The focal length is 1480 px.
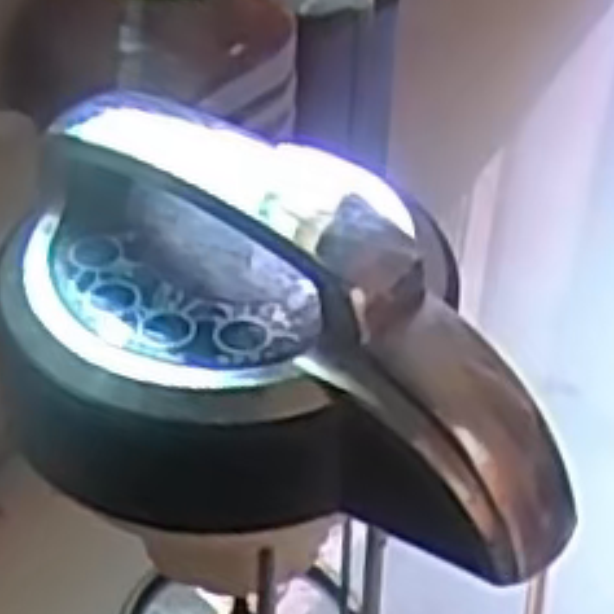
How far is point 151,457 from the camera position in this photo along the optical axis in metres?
0.471

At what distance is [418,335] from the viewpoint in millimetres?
469

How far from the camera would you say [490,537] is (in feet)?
1.547

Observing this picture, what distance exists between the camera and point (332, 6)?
0.770 meters

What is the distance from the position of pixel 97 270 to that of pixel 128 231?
0.021 m

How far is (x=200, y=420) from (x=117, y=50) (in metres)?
0.278

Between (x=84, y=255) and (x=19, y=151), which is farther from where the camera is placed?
(x=19, y=151)

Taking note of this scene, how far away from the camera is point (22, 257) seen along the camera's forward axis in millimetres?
517

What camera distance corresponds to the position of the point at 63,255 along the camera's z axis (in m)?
0.518

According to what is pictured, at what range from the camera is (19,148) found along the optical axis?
68.7 centimetres

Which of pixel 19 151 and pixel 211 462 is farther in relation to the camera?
pixel 19 151

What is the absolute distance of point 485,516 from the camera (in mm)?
468

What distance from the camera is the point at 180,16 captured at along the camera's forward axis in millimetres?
673

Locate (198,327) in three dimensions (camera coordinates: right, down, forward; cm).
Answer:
(-3.6, 0.7, 48.6)

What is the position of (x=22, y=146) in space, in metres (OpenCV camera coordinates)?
(-0.133, -0.075, 0.688)

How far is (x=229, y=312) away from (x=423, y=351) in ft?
0.221

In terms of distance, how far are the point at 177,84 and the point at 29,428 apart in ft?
0.833

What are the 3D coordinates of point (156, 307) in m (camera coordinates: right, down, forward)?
(-0.050, 0.000, 0.495)

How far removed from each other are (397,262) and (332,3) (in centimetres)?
31.9
